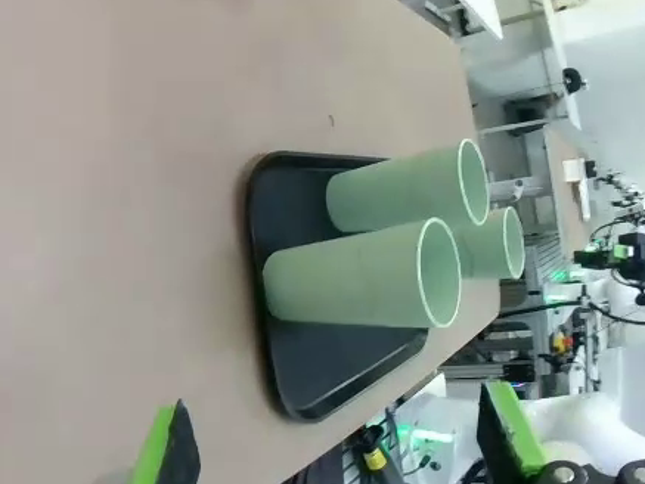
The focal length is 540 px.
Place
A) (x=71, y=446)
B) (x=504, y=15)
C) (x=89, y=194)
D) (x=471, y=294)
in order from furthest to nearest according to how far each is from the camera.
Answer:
(x=504, y=15)
(x=471, y=294)
(x=89, y=194)
(x=71, y=446)

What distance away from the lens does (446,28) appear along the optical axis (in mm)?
3750

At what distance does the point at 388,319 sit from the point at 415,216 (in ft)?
0.46

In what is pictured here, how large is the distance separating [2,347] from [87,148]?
14.6 centimetres

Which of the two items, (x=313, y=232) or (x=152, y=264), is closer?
(x=152, y=264)

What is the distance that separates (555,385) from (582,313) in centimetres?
48.6

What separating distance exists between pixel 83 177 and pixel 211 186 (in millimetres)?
123

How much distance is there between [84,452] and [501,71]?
3.98m

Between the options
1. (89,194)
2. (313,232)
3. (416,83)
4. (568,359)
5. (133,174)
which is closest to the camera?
(89,194)

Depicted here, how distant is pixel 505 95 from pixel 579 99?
1.34m

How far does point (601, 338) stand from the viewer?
108.32 inches

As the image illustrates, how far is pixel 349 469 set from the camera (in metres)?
0.81

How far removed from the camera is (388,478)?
83.5 centimetres

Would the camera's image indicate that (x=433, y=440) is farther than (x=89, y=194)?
Yes

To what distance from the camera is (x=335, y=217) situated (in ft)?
1.87

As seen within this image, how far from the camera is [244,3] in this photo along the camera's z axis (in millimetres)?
492

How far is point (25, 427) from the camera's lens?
280 millimetres

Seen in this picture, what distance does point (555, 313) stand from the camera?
2.34 m

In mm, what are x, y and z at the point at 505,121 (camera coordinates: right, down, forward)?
(1548, -1010, 4264)

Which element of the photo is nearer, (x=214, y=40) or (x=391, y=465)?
(x=214, y=40)

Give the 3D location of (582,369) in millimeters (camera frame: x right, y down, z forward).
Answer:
(1289, 653, 2407)

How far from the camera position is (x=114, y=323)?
13.63 inches

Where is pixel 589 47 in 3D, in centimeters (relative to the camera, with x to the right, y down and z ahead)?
(198.1, -142.4, 343.9)
